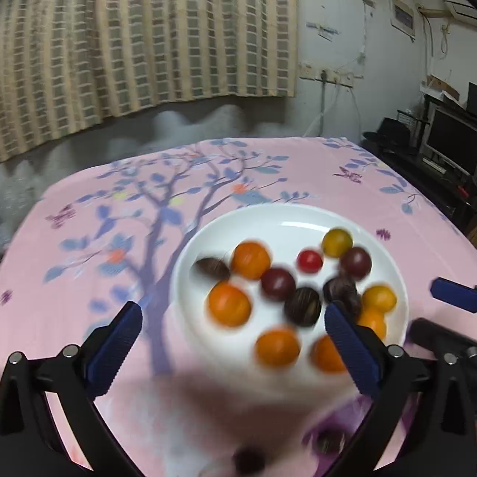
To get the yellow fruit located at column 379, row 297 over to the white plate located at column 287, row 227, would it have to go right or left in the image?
left

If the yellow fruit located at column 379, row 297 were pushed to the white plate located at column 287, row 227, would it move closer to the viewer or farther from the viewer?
farther

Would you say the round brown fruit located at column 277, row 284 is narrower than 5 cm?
yes

